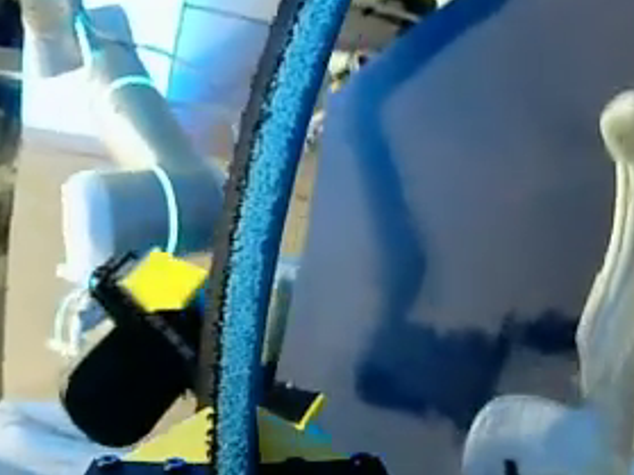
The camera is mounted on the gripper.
- which farther the insole at (289, 128) vs the point at (194, 46): the point at (194, 46)
- Distance (the point at (457, 151), the insole at (289, 128)): 0.501 m
- farther object (the point at (282, 73) | the point at (457, 151)): the point at (457, 151)
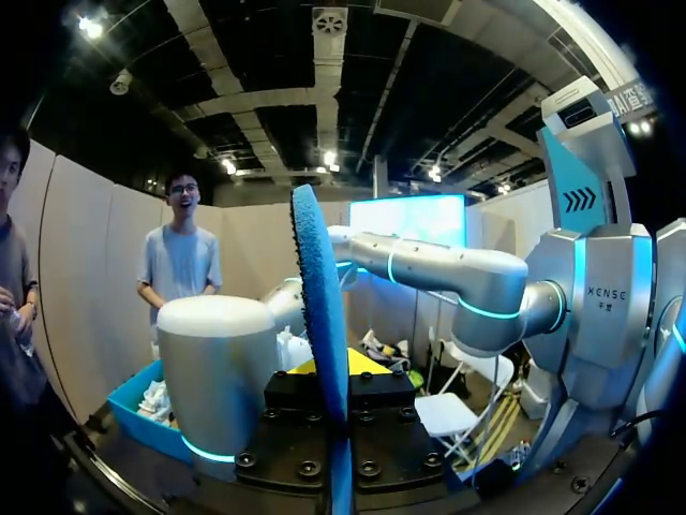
- which farther the point at (441, 179) vs the point at (403, 135): the point at (441, 179)
- Distance (the point at (525, 245), the point at (441, 179)): 4.043 m
- farther object (the point at (283, 185) | the point at (518, 158)): the point at (283, 185)
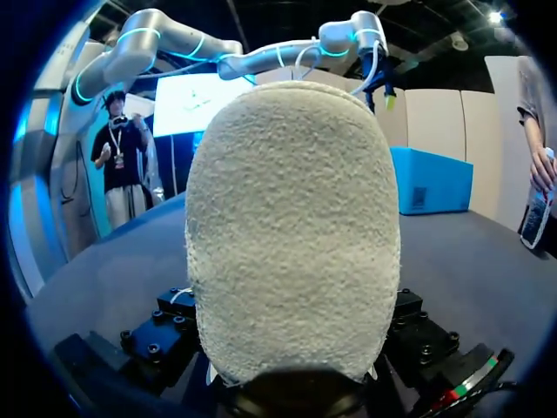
- which farther the point at (150, 210) vs the shoe at (291, 236): the point at (150, 210)
- Distance (the point at (145, 301), the shoe at (291, 236)): 0.169 m
- farther object (the point at (243, 288) | the point at (426, 273)): the point at (426, 273)
